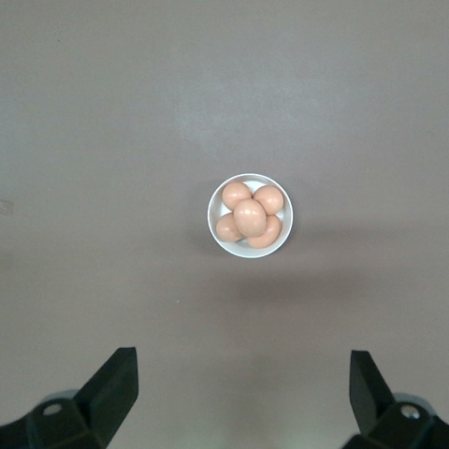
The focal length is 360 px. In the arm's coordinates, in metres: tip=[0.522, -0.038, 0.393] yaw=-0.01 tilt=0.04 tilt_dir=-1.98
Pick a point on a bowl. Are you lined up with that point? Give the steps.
Bowl: pixel (215, 210)
Spot straight below the gripper: (264, 231)
Offset right in the image ~ -0.071 m
Offset up in the image ~ 0.026 m
Image right, in the arm's axes = (cos(yaw), sin(yaw)) = (cos(-0.01), sin(-0.01)) = (1.000, -0.010)
Image up, in the arm's axes = (-sin(yaw), cos(yaw)) = (0.010, 1.000)
Move = offset right * image right + offset up * image up = -0.071 * (1.000, -0.010) + 0.026 * (0.010, 1.000) = (-0.071, 0.027) m
Goal = tip + move = (0.522, -0.038) + (-0.071, 0.027) = (0.451, -0.011) m
Distance to move = sqrt((-0.071)**2 + 0.027**2) = 0.076 m
Lined up (within 0.02 m)? 0.076 >= 0.02, so no
